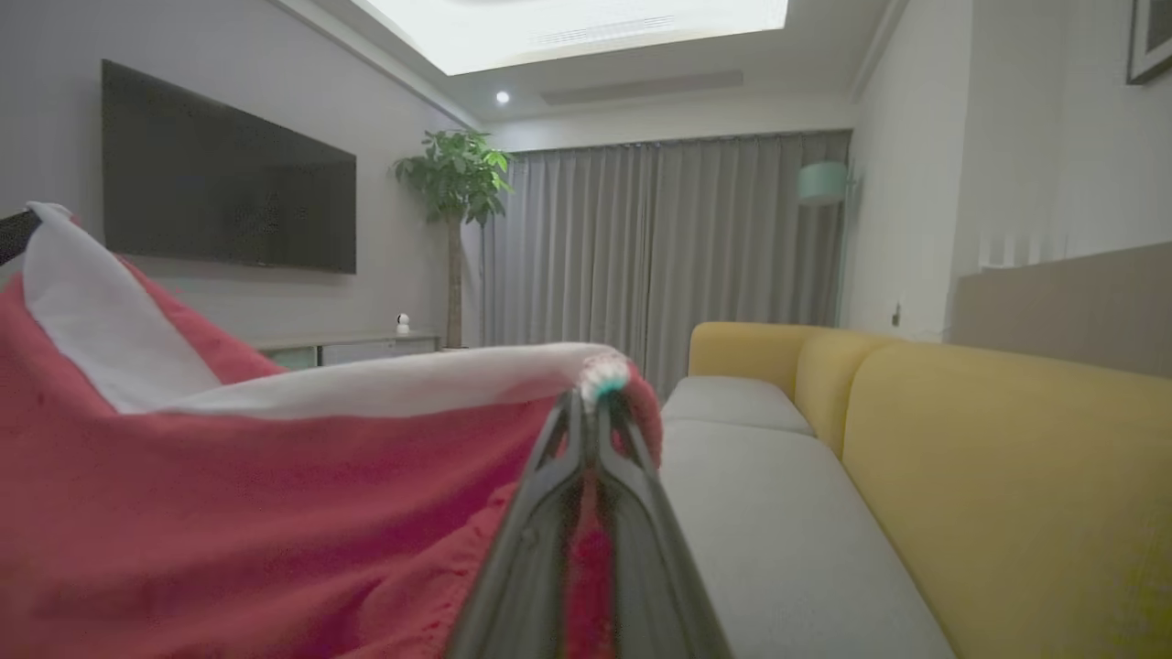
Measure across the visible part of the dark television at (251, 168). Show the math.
Real size ≈ 119.9 cm
Endpoints: (101, 160), (356, 175)
Size in the image = √((356 - 101)² + (175 - 160)²) = 255 px
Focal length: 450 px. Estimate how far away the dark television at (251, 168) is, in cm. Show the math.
Depth = focal length · real size / size in the image = 450 · 119.9 / 255 = 211.6 cm
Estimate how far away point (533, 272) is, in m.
4.048
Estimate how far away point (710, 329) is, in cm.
285.9
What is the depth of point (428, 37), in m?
2.780
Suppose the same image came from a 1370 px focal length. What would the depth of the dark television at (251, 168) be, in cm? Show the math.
Depth = focal length · real size / size in the image = 1370 · 119.9 / 255 = 644.2 cm
